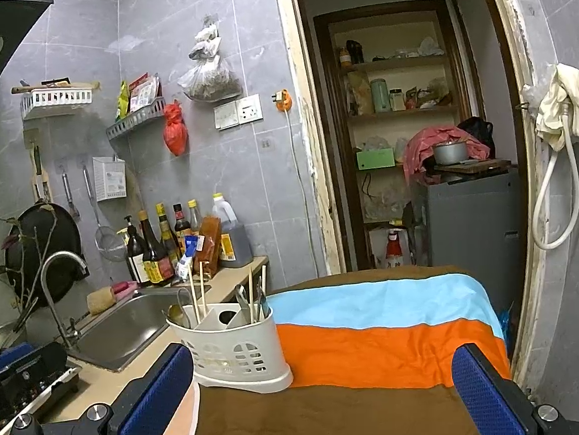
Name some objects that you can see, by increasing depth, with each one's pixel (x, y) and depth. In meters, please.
- white plastic basket: [249, 357]; 0.420 m
- stainless steel sink: [116, 337]; 0.810 m
- white plastic basket: [135, 119]; 0.868 m
- white plastic basket: [110, 177]; 0.891 m
- red plastic bag: [175, 133]; 0.906 m
- white plastic jug: [236, 251]; 0.987 m
- metal cooking pot: [446, 154]; 1.418 m
- green box: [367, 160]; 1.983 m

